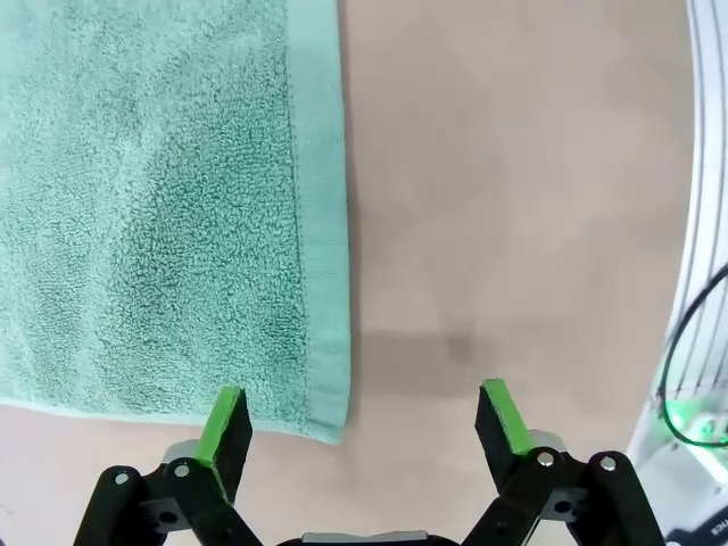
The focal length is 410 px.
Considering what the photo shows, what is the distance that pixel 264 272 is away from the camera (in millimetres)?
147

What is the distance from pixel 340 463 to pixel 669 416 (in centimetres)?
35.7

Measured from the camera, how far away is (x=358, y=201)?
0.453ft

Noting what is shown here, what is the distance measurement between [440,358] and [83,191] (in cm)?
16.0

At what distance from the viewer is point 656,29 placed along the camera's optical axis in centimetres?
10.9

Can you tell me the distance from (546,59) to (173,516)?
0.182 meters

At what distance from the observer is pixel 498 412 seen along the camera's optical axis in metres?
0.113

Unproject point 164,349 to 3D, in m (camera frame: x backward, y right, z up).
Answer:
(-0.161, -0.085, -0.030)

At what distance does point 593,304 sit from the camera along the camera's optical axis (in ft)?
0.485

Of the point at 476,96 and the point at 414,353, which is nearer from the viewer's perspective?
the point at 476,96

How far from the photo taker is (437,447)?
17.3 cm

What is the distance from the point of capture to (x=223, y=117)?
0.128 meters

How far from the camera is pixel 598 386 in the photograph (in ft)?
0.527

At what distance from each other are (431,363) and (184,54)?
0.149 metres

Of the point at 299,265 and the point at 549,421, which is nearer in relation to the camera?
the point at 299,265

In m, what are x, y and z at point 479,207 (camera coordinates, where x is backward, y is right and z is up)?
(-0.137, 0.040, 0.025)

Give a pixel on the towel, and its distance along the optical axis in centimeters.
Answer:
(160,204), 14.0 centimeters

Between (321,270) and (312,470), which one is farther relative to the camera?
(312,470)
